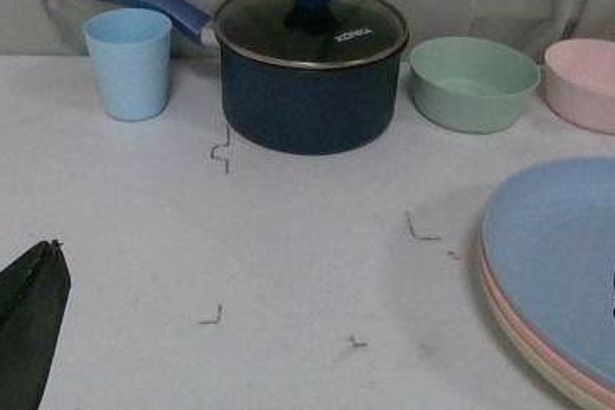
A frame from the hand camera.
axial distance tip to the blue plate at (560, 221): 0.294 meters
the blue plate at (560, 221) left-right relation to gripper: right
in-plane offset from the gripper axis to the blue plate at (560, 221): 0.201 meters right / 0.241 meters down
